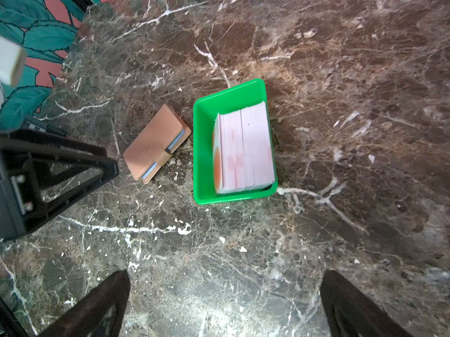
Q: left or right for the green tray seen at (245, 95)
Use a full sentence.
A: In this image, the green tray sits on the gripper's right.
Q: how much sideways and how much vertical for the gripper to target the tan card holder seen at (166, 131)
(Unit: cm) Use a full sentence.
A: To point right at the tan card holder, I need to shift 8.5 cm to the left and 0.6 cm up.
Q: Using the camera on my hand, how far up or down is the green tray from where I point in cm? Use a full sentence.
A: To line the gripper up with the green tray in its own frame, it must move 5.7 cm up.
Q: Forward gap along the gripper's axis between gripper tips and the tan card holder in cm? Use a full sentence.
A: For the fingertips to be even with the tan card holder, the arm must advance 21.9 cm.
